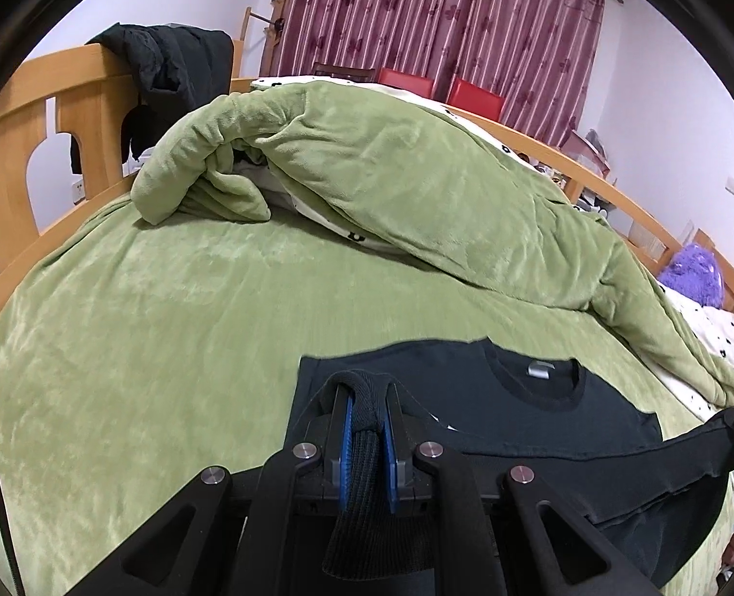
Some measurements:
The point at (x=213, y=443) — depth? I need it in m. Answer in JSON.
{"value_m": 0.20}
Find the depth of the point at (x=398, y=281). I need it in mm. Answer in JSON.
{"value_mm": 425}
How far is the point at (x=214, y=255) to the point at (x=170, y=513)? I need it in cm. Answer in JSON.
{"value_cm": 40}
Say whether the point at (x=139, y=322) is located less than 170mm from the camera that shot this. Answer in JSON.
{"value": false}
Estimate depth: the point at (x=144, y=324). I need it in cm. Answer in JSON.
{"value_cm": 27}
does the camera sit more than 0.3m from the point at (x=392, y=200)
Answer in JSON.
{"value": true}
